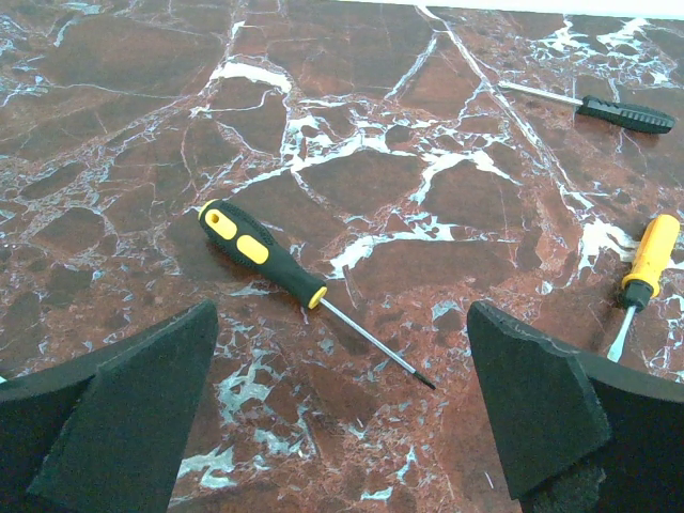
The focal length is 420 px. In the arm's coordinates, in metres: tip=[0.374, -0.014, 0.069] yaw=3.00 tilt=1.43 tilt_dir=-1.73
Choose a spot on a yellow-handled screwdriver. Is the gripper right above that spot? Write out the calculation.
Yellow-handled screwdriver: pixel (639, 283)
Spot straight below the gripper: (313, 370)
Gap right in the picture ≈ 0.192 m
Gap up in the picture ≈ 0.053 m
Picture right, in the arm's axes = (cos(yaw), sin(yaw)) = (cos(3.00), sin(3.00)) = (-0.990, 0.141)
Picture up, in the arm's axes = (-sin(yaw), cos(yaw)) = (-0.141, -0.990)
Move = gap right · picture right + gap up · picture up = 0.192 · (-0.990, 0.141) + 0.053 · (-0.141, -0.990) = (-0.198, -0.025) m
New position = tip + move = (0.374, -0.014) + (-0.198, -0.025) = (0.176, -0.039) m
Distance to move = √((-0.198)² + (-0.025)²) = 0.200 m
Lined up (within 0.02 m)? 0.200 ≥ 0.02, so no
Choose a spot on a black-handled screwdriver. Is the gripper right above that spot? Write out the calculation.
Black-handled screwdriver: pixel (637, 118)
Spot straight below the gripper: (313, 370)
Gap right in the picture ≈ 0.258 m
Gap up in the picture ≈ 0.211 m
Picture right, in the arm's axes = (cos(yaw), sin(yaw)) = (cos(3.00), sin(3.00)) = (-0.990, 0.141)
Picture up, in the arm's axes = (-sin(yaw), cos(yaw)) = (-0.141, -0.990)
Move = gap right · picture right + gap up · picture up = 0.258 · (-0.990, 0.141) + 0.211 · (-0.141, -0.990) = (-0.285, -0.173) m
New position = tip + move = (0.374, -0.014) + (-0.285, -0.173) = (0.089, -0.187) m
Distance to move = √((-0.285)² + (-0.173)²) = 0.333 m
Lined up (within 0.02 m)? 0.333 ≥ 0.02, so no
